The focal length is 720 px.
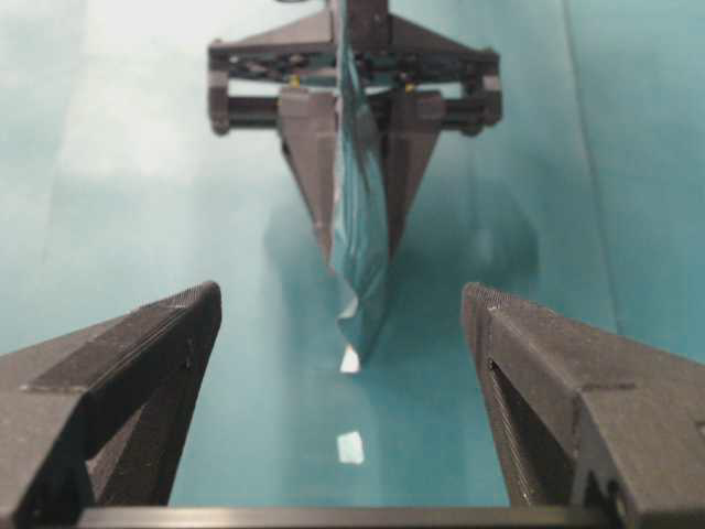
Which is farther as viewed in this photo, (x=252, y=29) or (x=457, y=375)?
(x=252, y=29)

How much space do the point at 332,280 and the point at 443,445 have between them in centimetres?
11.3

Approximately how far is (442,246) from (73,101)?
0.849 ft

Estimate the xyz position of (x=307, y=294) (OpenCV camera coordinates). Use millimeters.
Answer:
(-23, 12, 415)

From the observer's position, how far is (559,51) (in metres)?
0.49

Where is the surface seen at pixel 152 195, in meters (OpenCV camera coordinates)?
(-0.120, -0.049, 0.441)

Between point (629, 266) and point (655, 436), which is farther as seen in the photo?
point (629, 266)

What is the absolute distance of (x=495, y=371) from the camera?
13.2 centimetres

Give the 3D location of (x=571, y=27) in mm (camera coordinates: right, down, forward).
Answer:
(157, -175, 504)

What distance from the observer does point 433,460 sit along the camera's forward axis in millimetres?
377

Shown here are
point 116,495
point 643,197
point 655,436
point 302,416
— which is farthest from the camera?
point 643,197

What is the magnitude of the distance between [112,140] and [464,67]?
227 millimetres

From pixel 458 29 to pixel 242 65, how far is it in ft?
0.66

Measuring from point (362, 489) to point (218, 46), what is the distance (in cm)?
23.4

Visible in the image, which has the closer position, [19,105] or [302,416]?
[302,416]

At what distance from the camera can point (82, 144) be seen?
17.94 inches

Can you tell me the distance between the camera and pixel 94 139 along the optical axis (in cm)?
45.8

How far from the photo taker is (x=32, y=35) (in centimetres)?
49.3

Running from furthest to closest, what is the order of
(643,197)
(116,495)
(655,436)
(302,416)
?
(643,197) > (302,416) > (116,495) > (655,436)

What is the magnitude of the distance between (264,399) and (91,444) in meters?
0.30

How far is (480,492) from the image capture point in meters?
0.37

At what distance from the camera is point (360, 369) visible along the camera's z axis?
1.301 ft

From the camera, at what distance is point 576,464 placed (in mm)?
93
